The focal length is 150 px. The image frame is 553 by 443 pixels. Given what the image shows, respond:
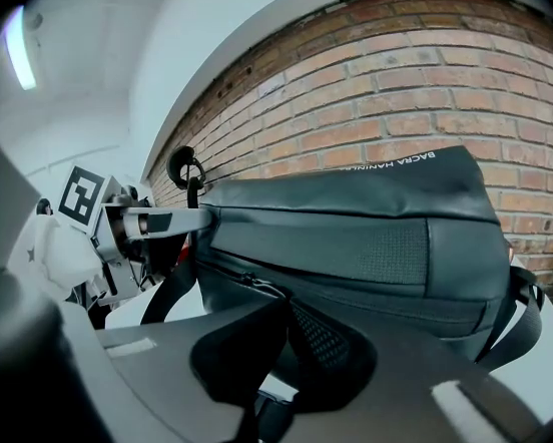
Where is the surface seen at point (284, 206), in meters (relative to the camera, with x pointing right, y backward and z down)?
(0.006, -0.130, -0.013)

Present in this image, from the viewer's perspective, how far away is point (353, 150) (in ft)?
1.123

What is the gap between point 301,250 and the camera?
0.114 metres

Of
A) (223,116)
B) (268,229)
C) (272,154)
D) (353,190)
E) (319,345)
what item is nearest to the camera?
(319,345)

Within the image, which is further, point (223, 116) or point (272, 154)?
point (223, 116)

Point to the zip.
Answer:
(250, 280)

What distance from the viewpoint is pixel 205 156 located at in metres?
0.757

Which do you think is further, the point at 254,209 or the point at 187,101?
the point at 187,101

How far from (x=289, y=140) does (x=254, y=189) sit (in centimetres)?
37.2

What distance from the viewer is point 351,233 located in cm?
9.9

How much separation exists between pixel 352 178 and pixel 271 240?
0.273 ft

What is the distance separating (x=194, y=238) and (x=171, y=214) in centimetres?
4.9

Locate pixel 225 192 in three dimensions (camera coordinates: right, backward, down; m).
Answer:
(-0.061, -0.179, -0.034)

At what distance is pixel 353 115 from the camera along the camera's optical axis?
30.9 cm

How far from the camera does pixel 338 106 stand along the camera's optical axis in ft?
1.054

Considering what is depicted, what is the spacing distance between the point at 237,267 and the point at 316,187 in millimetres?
106

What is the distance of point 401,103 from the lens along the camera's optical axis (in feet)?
0.746

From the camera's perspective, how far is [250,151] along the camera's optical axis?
0.555 m
